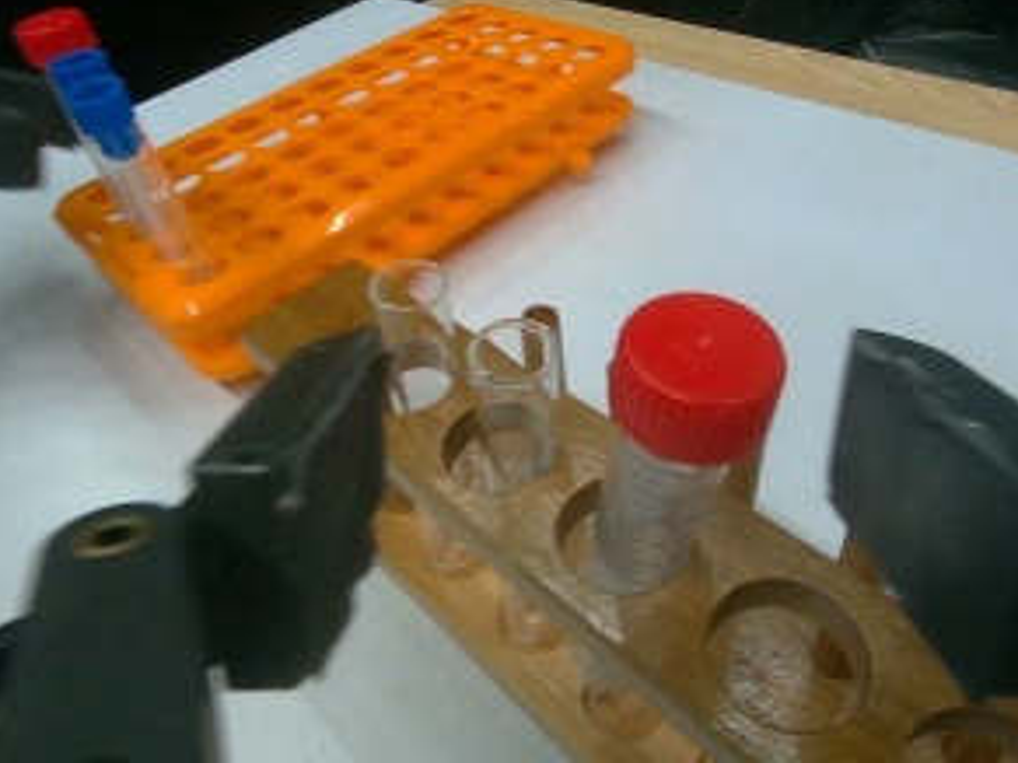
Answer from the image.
The direction from the blue cap located at (99, 106) to the red cap located at (697, 369) in the image: down or up?

down

So if the orange rack located at (358, 169) were to go to where the red cap located at (697, 369) is, what's that move in the camera's left/right, up/down and forward/back? Report lengths in millimeters.

89 to the right, 72 down, 214 back

Does the red cap located at (697, 369) measure under 8 mm across?

No

Does moving the red cap located at (697, 369) to where the blue cap located at (99, 106) is mean moving it farther from the camera or closer to the camera?

farther

With the blue cap located at (99, 106) as reference, answer right or left: where is the red cap located at (697, 369) in the image?

right

From this view, does the blue cap located at (99, 106) appear wider than 30 mm?

No

